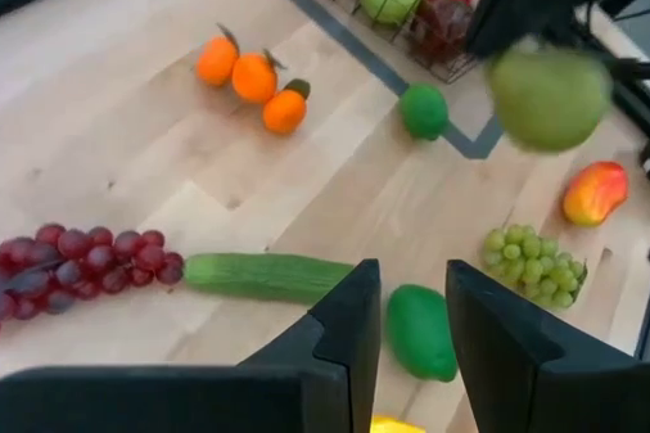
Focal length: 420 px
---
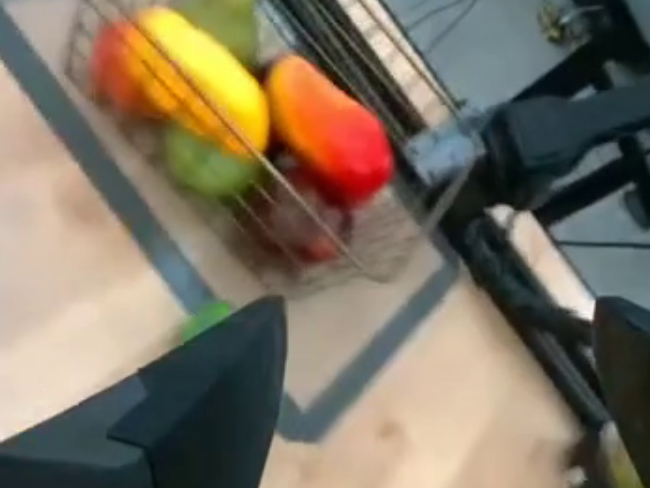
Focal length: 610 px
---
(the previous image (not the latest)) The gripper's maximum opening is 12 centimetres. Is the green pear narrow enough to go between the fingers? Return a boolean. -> True
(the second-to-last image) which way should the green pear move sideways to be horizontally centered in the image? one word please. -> Left
